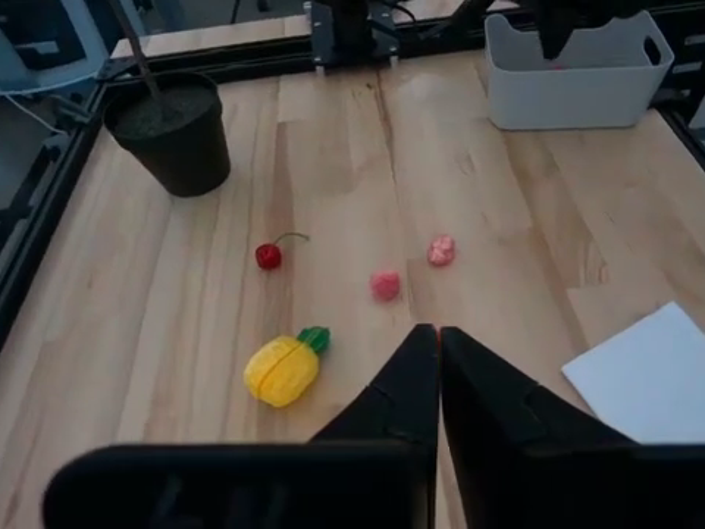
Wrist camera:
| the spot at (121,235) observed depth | 549 millimetres |
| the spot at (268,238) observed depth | 515 millimetres |
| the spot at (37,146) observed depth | 2315 millimetres |
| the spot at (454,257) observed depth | 464 millimetres |
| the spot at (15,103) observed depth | 2576 millimetres |
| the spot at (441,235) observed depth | 484 millimetres |
